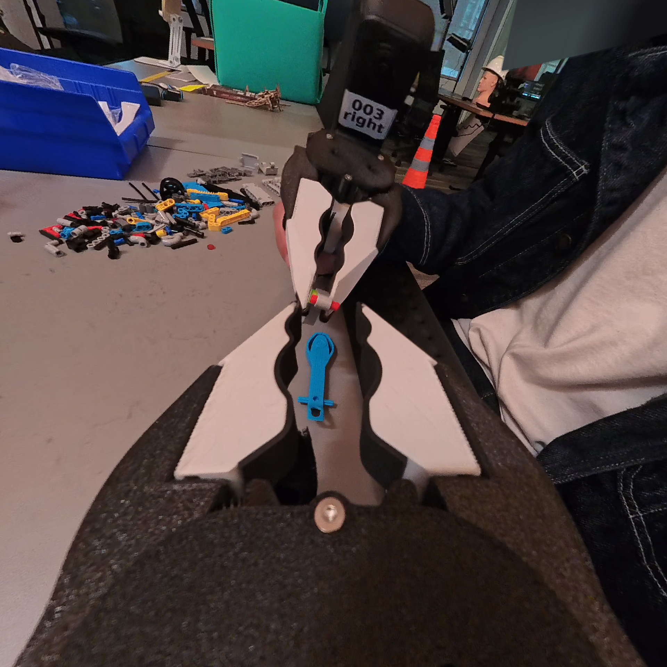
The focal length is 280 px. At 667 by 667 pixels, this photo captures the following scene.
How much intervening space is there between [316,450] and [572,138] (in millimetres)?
328

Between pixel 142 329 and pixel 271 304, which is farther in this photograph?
pixel 271 304

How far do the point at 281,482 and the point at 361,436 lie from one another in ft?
0.420

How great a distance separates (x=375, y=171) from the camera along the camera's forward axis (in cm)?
21.7

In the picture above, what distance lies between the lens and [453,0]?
14.144 feet

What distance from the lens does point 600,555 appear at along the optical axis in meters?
0.181

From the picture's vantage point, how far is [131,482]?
2.36 inches

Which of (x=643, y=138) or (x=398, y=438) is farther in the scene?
(x=643, y=138)

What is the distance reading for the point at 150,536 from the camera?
2.04 inches

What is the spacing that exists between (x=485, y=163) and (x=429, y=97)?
0.926 m

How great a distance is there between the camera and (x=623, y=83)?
199mm

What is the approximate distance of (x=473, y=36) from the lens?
15.449 ft

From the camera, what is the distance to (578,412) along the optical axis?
0.232 meters

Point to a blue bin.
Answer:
[72, 119]

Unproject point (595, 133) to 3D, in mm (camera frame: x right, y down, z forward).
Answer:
(206, -157, 220)

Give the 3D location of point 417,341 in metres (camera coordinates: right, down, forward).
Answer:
(0.079, 0.007, 0.263)

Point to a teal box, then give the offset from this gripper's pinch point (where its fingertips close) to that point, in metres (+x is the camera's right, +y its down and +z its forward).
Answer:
[267,47], offset (-0.240, -1.025, 0.863)

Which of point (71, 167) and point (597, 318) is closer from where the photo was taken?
point (597, 318)

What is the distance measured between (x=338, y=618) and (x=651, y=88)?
0.334 metres
